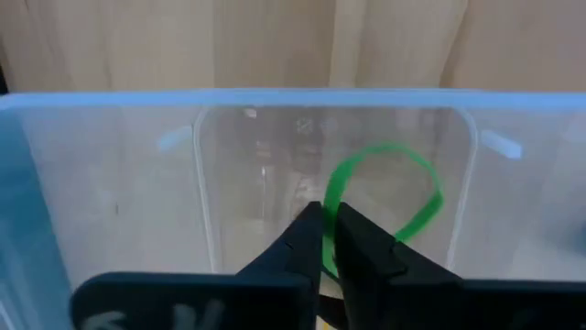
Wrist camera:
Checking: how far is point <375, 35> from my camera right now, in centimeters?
Around 11.0 cm

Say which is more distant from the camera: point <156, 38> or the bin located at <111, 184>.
The bin located at <111, 184>

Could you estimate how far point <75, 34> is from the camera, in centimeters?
Around 12.3 cm

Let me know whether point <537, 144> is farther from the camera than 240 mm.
No

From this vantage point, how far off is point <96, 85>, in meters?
Around 0.130 m

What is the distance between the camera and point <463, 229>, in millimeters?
Around 132 mm

